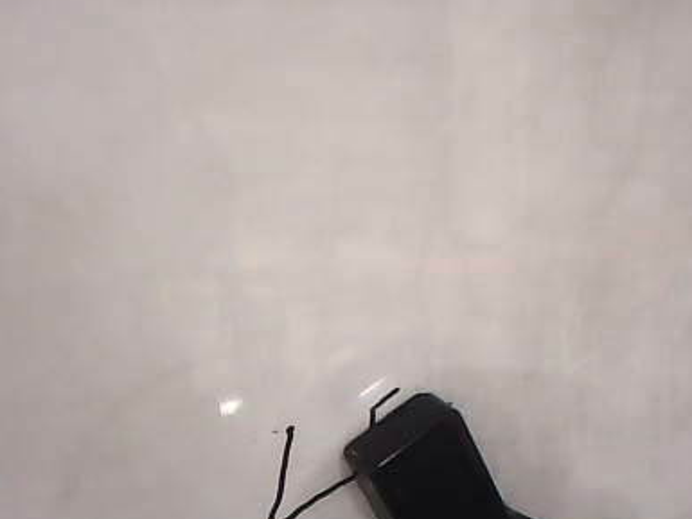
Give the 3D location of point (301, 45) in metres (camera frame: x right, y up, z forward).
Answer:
(-0.016, 0.078, 0.307)

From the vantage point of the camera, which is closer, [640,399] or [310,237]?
[310,237]

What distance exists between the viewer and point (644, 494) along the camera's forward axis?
43.9 cm

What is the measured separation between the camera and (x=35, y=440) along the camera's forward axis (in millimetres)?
296

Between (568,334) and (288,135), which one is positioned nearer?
(288,135)

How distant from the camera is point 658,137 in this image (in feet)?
1.28

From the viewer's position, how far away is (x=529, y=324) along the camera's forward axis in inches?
15.04

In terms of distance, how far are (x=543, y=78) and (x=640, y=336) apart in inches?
5.75

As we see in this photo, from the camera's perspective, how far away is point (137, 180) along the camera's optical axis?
29.2 centimetres

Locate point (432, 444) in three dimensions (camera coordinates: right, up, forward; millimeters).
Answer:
(36, -77, 334)

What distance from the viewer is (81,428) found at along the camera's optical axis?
0.993ft

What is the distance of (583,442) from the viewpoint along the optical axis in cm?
41.2

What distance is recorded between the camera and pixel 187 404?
0.32 meters

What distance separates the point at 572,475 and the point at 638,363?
0.220 ft

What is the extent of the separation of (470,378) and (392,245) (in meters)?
0.08

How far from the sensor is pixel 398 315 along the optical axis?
0.35 meters

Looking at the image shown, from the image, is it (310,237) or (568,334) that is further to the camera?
(568,334)

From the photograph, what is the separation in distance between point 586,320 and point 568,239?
4.4cm

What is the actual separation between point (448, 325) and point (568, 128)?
0.10 m

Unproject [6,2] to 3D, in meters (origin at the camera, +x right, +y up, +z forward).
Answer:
(-0.106, 0.080, 0.265)

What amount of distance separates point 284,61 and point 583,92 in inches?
5.56
